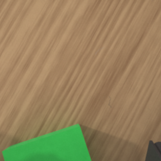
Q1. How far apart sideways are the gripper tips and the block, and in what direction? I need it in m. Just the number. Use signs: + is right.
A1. -0.008

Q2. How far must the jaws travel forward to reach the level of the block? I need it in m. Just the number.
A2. 0.009

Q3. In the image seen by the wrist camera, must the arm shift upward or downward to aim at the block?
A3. down

